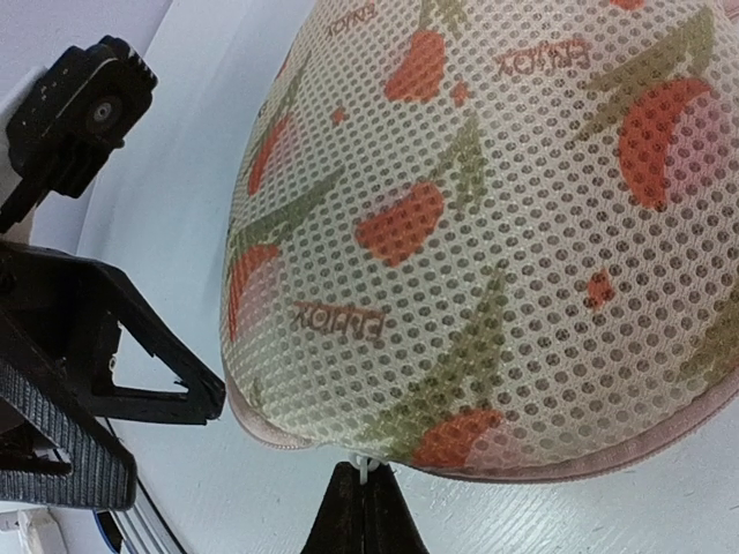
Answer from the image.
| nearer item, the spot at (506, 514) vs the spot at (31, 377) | the spot at (31, 377) |
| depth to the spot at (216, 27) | 0.28 m |
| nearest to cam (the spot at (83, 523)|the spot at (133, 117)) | the spot at (133, 117) |
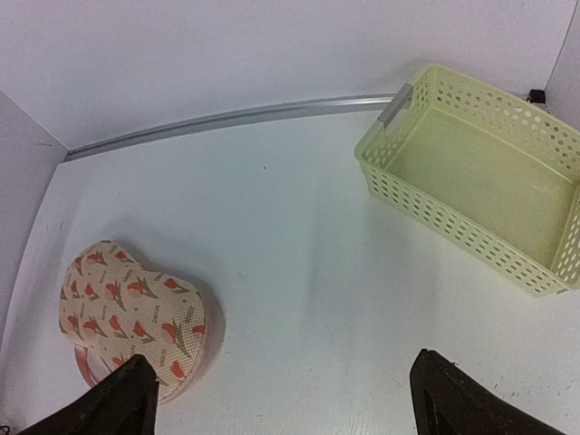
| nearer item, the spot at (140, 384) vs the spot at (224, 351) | the spot at (140, 384) |
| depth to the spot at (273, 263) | 0.40 m |
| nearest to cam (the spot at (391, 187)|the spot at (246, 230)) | the spot at (391, 187) |
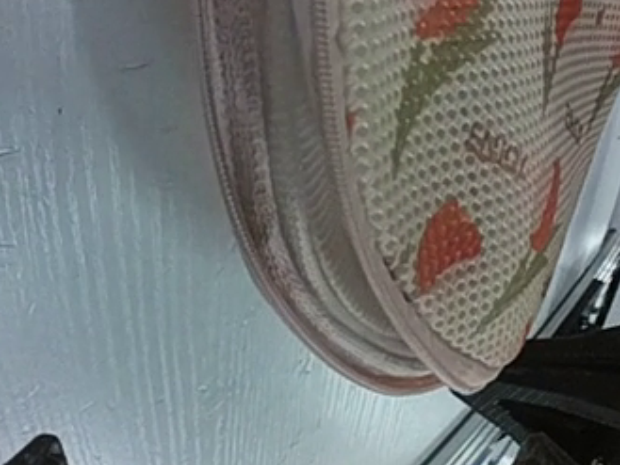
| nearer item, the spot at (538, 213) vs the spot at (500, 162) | the spot at (500, 162) |
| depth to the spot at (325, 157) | 0.11 m |
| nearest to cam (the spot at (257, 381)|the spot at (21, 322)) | the spot at (21, 322) |
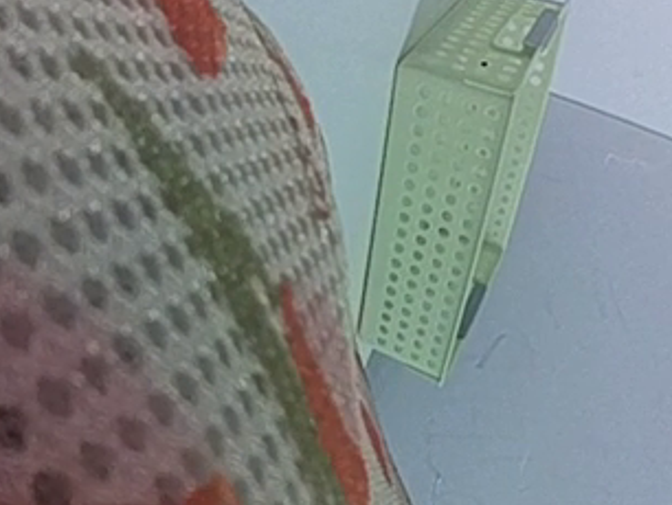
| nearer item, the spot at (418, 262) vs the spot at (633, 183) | the spot at (418, 262) |
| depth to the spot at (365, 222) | 0.54 m |
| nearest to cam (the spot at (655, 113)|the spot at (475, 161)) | the spot at (475, 161) |
